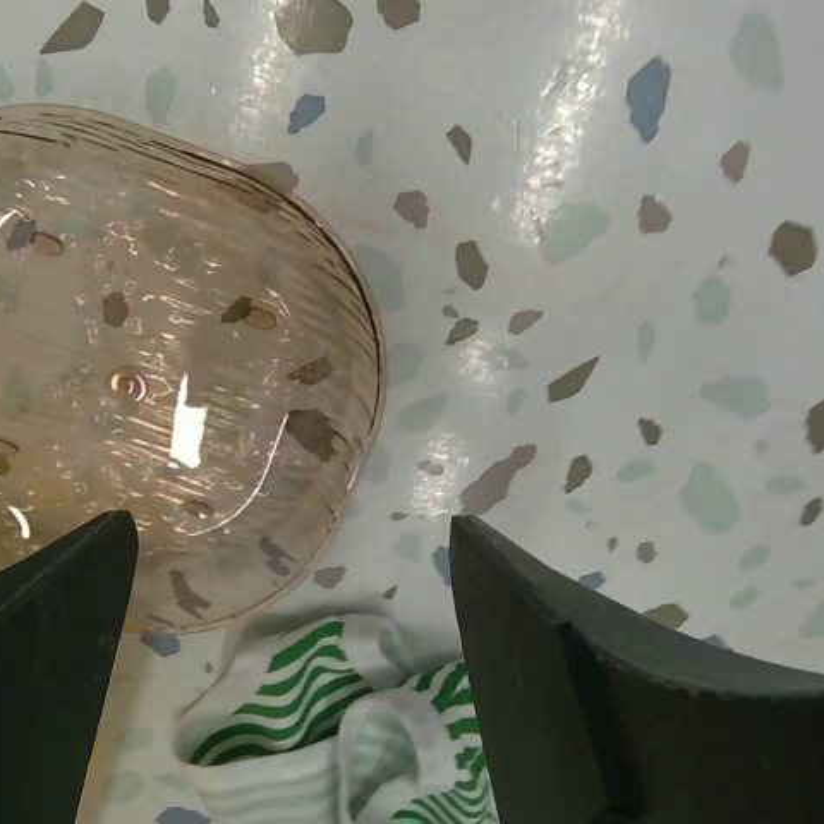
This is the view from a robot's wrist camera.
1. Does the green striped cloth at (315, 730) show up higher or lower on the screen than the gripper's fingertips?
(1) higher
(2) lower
(2)
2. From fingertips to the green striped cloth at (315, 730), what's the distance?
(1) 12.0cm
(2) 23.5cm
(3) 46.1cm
(1)
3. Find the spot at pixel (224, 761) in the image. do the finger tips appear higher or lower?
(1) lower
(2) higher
(2)
